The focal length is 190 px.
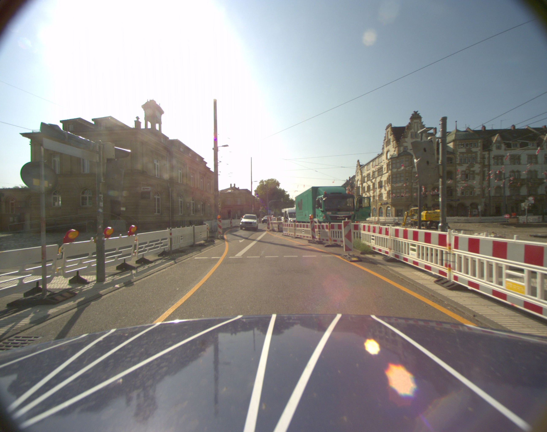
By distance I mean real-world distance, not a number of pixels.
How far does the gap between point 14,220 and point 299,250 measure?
32.3 meters

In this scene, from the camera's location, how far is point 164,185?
23.8 meters

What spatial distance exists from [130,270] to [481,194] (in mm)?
61488

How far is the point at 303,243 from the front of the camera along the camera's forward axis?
1149cm

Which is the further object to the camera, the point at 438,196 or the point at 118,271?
the point at 438,196

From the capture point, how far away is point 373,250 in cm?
684

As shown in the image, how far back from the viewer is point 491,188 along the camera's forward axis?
43.5m

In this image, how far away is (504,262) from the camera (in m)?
2.74

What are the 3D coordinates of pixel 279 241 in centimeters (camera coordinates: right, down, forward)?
(32, 154, 1252)

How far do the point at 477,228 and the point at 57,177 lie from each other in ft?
168

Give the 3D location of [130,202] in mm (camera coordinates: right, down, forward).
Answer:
(-14672, -1568, 19514)

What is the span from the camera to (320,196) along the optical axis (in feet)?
42.7

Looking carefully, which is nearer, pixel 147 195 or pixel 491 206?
pixel 147 195

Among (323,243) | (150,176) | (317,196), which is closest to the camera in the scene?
(323,243)

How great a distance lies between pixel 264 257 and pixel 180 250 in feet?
15.0

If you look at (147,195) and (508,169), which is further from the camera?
(508,169)

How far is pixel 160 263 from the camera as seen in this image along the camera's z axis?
7.09 m

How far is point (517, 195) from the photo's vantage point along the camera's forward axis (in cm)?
4234

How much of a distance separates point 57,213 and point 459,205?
6973 centimetres

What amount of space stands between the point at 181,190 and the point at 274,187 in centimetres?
5078

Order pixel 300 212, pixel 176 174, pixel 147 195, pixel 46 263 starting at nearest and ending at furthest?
1. pixel 46 263
2. pixel 300 212
3. pixel 147 195
4. pixel 176 174

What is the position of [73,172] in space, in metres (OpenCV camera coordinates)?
(-21.26, -4.81, 20.27)

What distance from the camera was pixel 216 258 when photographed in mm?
7971
